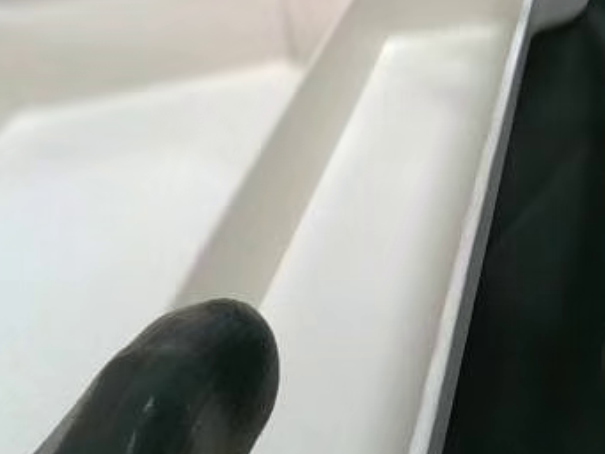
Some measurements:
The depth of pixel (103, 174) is 21.5 cm.
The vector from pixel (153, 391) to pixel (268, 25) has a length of 19.1 cm.
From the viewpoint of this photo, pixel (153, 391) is 7.1 cm away.
